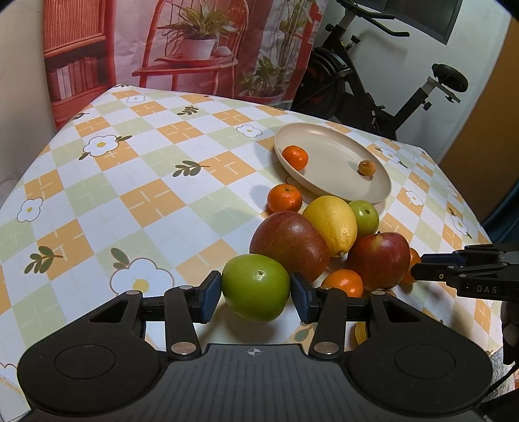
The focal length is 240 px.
Okay, so there's the small mandarin. Is the round green apple at [255, 287] farther from the camera than that, or closer? Answer: closer
To reach the smaller green apple at [364, 218], does the round green apple at [255, 287] need to go left or right, judging by the image? Answer: right
Does sliding the yellow lemon across to the round green apple at [255, 287] bring it closer to the camera or take it farther from the camera? Answer: closer
In terms of width, is the small mandarin smaller than 0.05 m? Yes or no? Answer: yes
To reach the little brown fruit at [367, 168], which is stationary, would the round green apple at [255, 287] move closer to the camera or farther from the camera? Answer: farther
Which horizontal direction in the frame leads the round green apple at [255, 287] to the little brown fruit at [367, 168]? Answer: right
